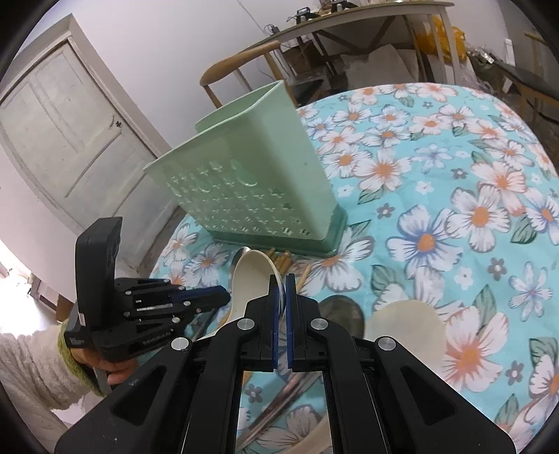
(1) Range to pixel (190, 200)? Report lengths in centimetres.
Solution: Roughly 17.8 cm from the viewpoint.
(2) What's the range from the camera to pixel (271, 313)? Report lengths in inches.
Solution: Approximately 3.4 in.
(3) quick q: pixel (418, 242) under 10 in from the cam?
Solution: yes
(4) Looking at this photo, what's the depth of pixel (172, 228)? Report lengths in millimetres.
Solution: I'd say 1464 mm.
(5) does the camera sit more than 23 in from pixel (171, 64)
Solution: yes
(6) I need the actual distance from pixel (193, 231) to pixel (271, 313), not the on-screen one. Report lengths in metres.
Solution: Looks like 0.221 m.
